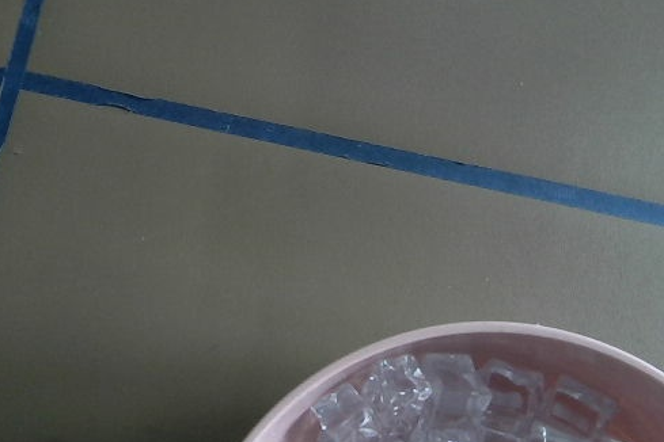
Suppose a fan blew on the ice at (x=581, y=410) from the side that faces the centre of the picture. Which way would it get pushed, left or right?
Right.
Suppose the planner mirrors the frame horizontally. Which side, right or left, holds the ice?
Left.
